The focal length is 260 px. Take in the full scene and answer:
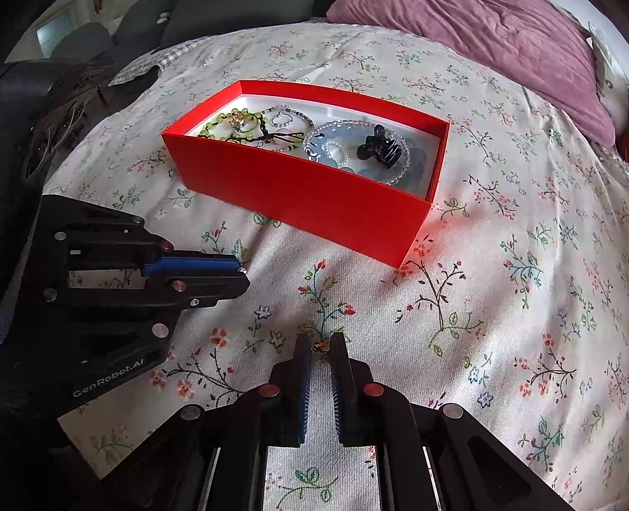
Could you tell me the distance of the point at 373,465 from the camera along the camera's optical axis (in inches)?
3.46

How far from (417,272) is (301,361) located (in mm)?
87

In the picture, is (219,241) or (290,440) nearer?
(290,440)

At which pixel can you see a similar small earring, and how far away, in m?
[319, 348], 0.123 m

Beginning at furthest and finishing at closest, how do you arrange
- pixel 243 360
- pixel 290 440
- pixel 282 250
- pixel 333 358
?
pixel 282 250 → pixel 243 360 → pixel 333 358 → pixel 290 440

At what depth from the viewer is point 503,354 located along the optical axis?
0.112 metres

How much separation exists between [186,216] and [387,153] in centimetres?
14.6

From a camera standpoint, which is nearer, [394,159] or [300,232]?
[394,159]

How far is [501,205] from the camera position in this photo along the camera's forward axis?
173 millimetres

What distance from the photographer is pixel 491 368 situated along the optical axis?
0.109 metres

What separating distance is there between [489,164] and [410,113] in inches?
4.72

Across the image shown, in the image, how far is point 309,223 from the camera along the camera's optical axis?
0.154 metres

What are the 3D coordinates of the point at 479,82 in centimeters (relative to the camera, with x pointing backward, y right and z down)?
(-26.9, 25.1, -27.9)

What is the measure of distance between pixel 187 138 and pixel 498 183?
25.6 cm

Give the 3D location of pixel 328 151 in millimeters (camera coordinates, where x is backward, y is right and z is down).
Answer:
(-148, 8, -63)

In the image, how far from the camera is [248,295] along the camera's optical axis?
0.144 meters

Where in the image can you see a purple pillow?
(486,37)

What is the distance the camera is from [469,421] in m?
0.055

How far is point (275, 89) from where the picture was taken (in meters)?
0.182
